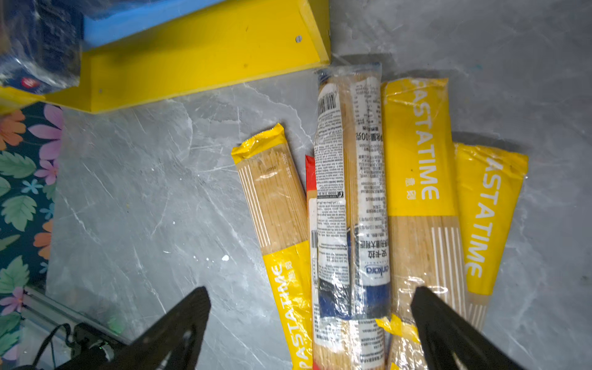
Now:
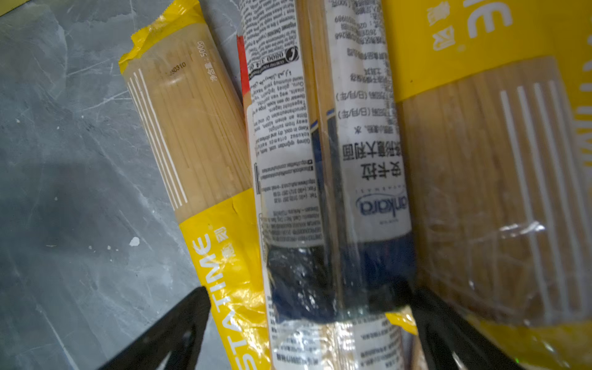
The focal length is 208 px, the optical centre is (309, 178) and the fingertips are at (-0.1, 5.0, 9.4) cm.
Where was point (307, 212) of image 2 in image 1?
[342, 268]
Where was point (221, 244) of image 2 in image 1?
[288, 270]
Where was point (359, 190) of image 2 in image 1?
[366, 262]
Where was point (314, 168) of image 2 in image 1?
[347, 249]
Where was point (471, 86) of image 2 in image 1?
[421, 221]
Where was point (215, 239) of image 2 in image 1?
[285, 267]
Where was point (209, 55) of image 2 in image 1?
[288, 162]
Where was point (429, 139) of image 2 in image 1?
[401, 239]
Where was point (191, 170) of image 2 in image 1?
[274, 226]
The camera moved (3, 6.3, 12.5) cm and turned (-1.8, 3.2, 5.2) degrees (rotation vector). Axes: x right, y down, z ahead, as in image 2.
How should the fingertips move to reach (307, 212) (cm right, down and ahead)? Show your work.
In image 1: (342, 268)
Lens distortion: small, but non-square pixels can throw off triangulation
Depth by eye ≈ 9.6 cm
Right of the camera = (x − centre x) × depth / focal length = (307 − 309) × 9.6 / 208 = -0.1 cm
Down from the camera = (y − centre y) × depth / focal length = (212 − 178) × 9.6 / 208 = 1.6 cm
From the fingertips = (right, down, depth) − fingertips = (-0.1, 1.6, 9.6) − (-0.1, 5.0, 9.4) = (0.0, -3.4, 0.2) cm
Is that point where the fingertips would close? no
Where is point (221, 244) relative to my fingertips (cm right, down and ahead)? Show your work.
In image 1: (288, 270)
Lens distortion: small
With the camera's turn undone = (288, 270) rotated by (1.8, -3.2, -5.2) degrees = (285, 265)
Shift in x = 285 − 221 = 64 px
Pixels from centre = 285 − 309 = -24 px
Depth = (focal length × move right − pixels from centre × move ahead) / shift = (208 × 3 − (-24) × 12.5) / 64 = (624 − (-300)) / 64 = 924 / 64 = 14.4 cm
Right of the camera ≈ -6.1 cm
Down from the camera ≈ 4.3 cm
From the fingertips = (right, down, depth) − fingertips = (-6.1, 4.3, 14.4) − (-0.1, 5.0, 9.4) = (-6.0, -0.7, 5.0) cm
Is that point where the fingertips would close? no
